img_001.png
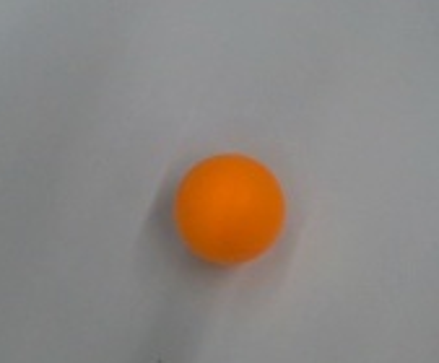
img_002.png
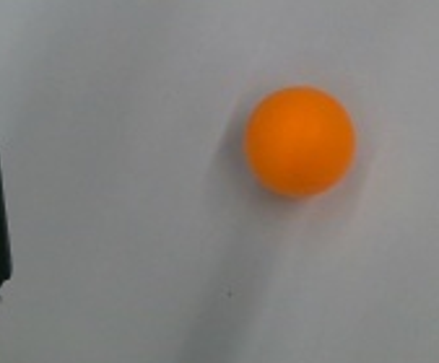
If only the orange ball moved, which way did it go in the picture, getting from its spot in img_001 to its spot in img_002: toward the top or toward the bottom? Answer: Toward the top.
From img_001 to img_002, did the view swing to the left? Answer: Yes.
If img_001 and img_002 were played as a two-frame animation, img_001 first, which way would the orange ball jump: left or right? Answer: Right.
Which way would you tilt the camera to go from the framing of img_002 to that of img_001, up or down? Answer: Up.
